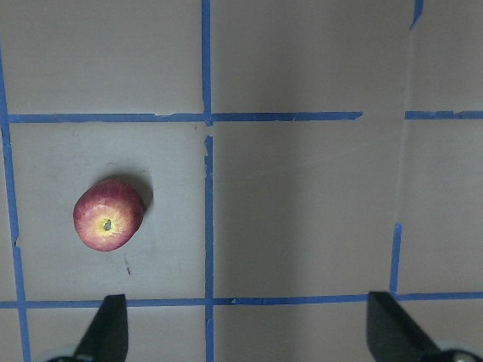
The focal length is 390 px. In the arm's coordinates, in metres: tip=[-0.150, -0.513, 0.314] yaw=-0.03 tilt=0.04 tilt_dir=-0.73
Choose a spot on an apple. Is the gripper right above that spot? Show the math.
Apple: pixel (108, 211)
Spot straight below the gripper: (217, 170)
Error right in the picture ≈ -0.119 m
Error up in the picture ≈ -0.032 m
Picture right, in the arm's axes = (cos(yaw), sin(yaw)) = (cos(-0.03), sin(-0.03)) = (1.000, -0.030)
Picture up, in the arm's axes = (-sin(yaw), cos(yaw)) = (0.030, 1.000)
Move = error right × picture right + error up × picture up = -0.119 × (1.000, -0.030) + (-0.032) × (0.030, 1.000) = (-0.120, -0.028) m
Target = tip + move = (-0.150, -0.513) + (-0.120, -0.028) = (-0.270, -0.541) m
Distance to move = √((-0.120)² + (-0.028)²) = 0.123 m
Lined up (within 0.02 m)? 0.123 ≥ 0.02, so no
